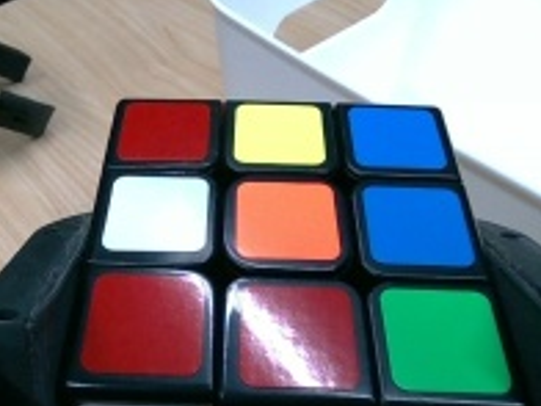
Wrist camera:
**How far is the cube located at 291,274 from where the picture was taken? I need it in inches.**
3.4 in

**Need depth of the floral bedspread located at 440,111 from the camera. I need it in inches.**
I don't see any floral bedspread in this image.

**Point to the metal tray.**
This photo doesn't show any metal tray.

